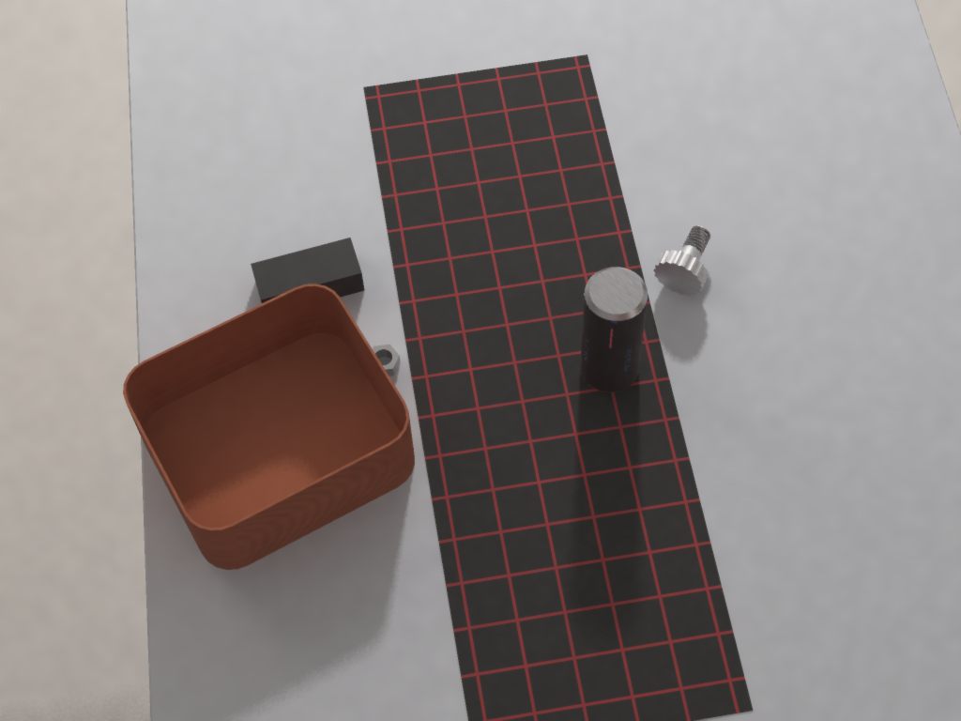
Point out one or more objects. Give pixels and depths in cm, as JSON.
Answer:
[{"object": "bolt", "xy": [684, 265], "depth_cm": 151.1}, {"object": "can", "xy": [613, 329], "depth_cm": 139.9}]

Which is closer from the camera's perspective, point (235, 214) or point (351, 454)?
point (351, 454)

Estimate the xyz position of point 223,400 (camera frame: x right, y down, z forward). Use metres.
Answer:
(-0.231, 0.036, 1.505)

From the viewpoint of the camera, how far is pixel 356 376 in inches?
59.58

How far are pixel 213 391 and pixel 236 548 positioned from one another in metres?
0.18

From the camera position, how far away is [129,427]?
2.25 metres

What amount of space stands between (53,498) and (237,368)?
2.568 ft

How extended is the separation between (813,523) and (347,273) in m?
0.47

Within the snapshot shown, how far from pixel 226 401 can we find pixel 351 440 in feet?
0.40

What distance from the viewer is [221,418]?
1496 mm

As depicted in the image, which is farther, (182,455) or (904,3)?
(904,3)

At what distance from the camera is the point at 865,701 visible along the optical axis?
4.453 ft

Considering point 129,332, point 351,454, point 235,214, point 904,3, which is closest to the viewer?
point 351,454

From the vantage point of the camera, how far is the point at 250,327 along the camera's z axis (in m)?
1.47

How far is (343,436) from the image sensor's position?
1.48m

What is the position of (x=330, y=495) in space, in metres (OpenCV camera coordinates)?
(-0.126, 0.113, 1.405)

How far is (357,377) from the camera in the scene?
1513mm

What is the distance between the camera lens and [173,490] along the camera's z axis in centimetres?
137.2
